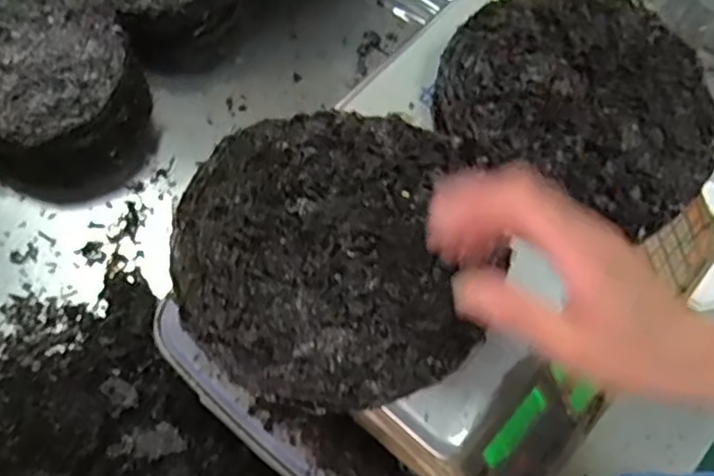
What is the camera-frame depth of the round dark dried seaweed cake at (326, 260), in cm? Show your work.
Edge pixels: (169, 264), (455, 266)
Actual span across the view ≈ 18.0 cm
Apparent span = sqrt((455 - 169)^2 + (266 - 264)^2) = 286 px
Focal length ≈ 680 px
Distance = focal length * actual span / apparent span = 680 * 18.0 / 286 = 42.8 cm
